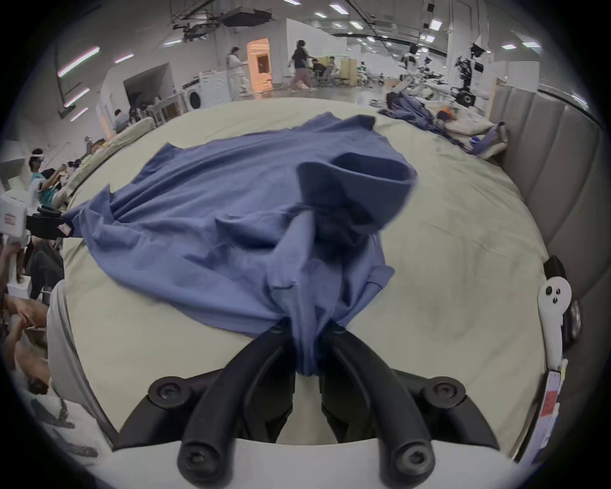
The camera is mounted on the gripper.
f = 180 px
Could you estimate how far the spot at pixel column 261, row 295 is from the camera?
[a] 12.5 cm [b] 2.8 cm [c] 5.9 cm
[a] 12.5 cm

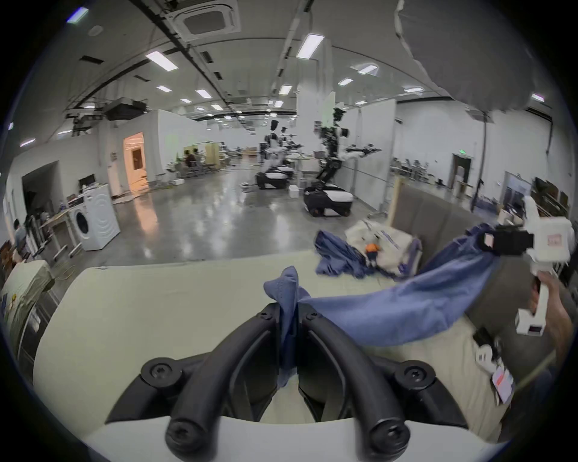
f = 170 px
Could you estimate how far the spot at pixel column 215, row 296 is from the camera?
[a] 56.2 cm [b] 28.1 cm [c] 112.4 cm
[a] 56.2 cm

